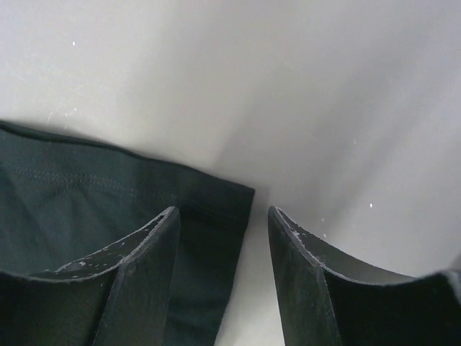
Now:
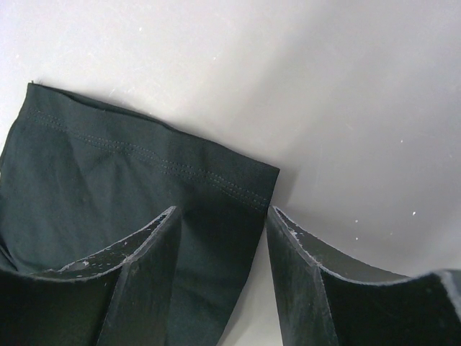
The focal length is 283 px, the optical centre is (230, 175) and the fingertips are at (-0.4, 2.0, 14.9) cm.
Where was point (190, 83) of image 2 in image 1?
[141, 102]
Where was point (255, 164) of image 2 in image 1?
[230, 186]
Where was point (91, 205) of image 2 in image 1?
[46, 245]
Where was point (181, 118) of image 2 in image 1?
[136, 141]
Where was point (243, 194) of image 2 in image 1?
[221, 217]
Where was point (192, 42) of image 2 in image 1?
[137, 56]
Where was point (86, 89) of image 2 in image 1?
[18, 116]
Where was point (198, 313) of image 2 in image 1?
[183, 340]
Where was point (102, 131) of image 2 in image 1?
[50, 164]
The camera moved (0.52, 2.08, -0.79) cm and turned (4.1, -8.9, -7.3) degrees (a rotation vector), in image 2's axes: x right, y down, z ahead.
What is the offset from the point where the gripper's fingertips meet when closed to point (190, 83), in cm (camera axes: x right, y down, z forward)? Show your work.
In image 1: (141, 102)
Lens distortion: small
With the camera's turn undone = (141, 102) rotated by (-4.1, 8.9, 7.3) degrees = (196, 118)
Shift in y = 118 - 83 = 35 px
Pixels from centre = 118 - 175 = -57 px
Depth = (focal length · move down - pixels from centre · move ahead) / shift = (283 · 2.08 - (-57) · (-0.79)) / 35 = (588.64 - 45.03) / 35 = 543.61 / 35 = 15.5 cm
Right of the camera = (x - centre x) · depth / focal length = (190 - 230) · 15.5 / 283 = -2.2 cm
Down from the camera = (y - centre y) · depth / focal length = (83 - 175) · 15.5 / 283 = -5.0 cm
Offset = (right, down, depth) - fingertips = (-2.2, -5.0, 15.5) - (-0.4, 2.0, 14.9) = (-1.8, -7.0, 0.6) cm
If I closed now, would that point be between the fingertips? no
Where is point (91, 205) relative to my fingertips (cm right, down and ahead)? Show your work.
In image 1: (46, 245)
Lens distortion: small
With the camera's turn undone = (46, 245) rotated by (-4.1, 8.9, 7.3) degrees = (93, 240)
Shift in y = 240 - 205 = 35 px
Pixels from centre = 240 - 175 = 65 px
Depth = (focal length · move down - pixels from centre · move ahead) / shift = (283 · 2.08 - 65 · (-0.79)) / 35 = (588.64 - (-51.35)) / 35 = 639.99 / 35 = 18.3 cm
Right of the camera = (x - centre x) · depth / focal length = (91 - 230) · 18.3 / 283 = -9.0 cm
Down from the camera = (y - centre y) · depth / focal length = (205 - 175) · 18.3 / 283 = 1.9 cm
Offset = (right, down, depth) - fingertips = (-9.0, 1.9, 18.3) - (-0.4, 2.0, 14.9) = (-8.6, -0.1, 3.4) cm
If I closed now, would that point be between the fingertips? no
